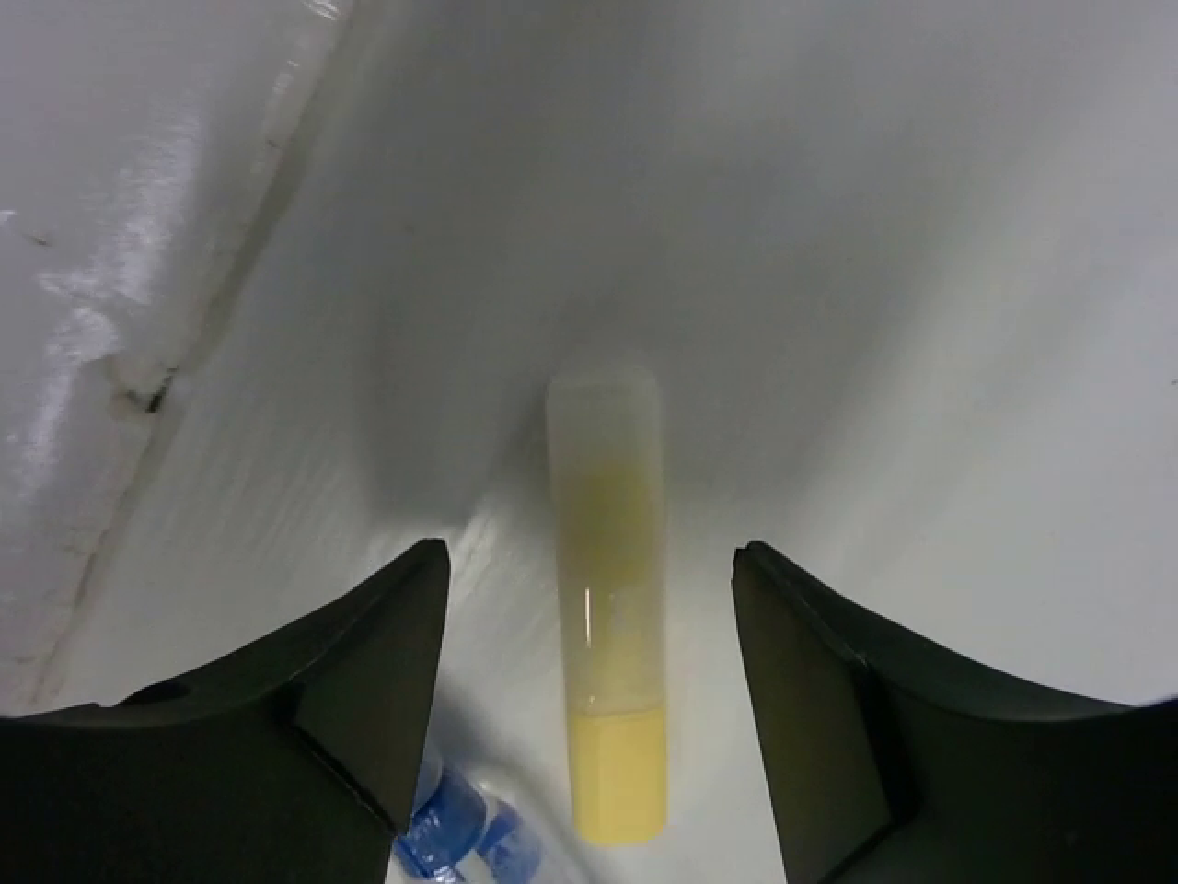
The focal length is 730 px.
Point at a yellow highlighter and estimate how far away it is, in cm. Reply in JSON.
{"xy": [602, 413], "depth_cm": 15.3}
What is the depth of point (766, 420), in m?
0.16
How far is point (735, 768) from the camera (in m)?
0.19
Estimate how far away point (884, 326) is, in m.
0.15
